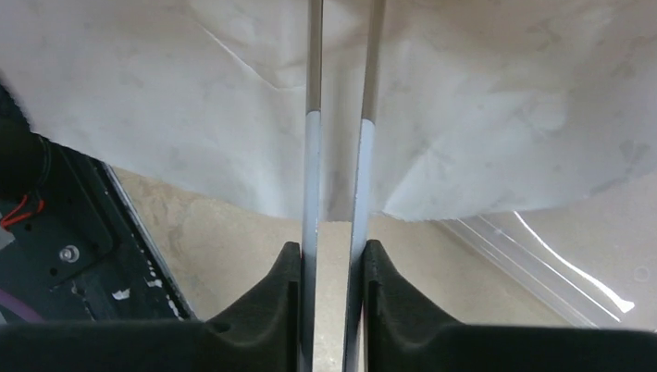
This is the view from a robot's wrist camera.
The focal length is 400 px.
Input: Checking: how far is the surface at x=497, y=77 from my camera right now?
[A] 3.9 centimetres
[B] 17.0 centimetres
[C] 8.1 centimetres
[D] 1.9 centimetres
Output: B
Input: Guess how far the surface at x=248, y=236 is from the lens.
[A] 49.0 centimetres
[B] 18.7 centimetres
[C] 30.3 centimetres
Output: C
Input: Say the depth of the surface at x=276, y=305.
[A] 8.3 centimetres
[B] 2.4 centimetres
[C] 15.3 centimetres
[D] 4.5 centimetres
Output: A
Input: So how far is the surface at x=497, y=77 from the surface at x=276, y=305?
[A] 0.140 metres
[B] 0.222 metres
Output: A
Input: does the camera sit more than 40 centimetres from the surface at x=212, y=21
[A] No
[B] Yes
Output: A
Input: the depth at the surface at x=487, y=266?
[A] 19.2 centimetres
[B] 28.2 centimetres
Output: B
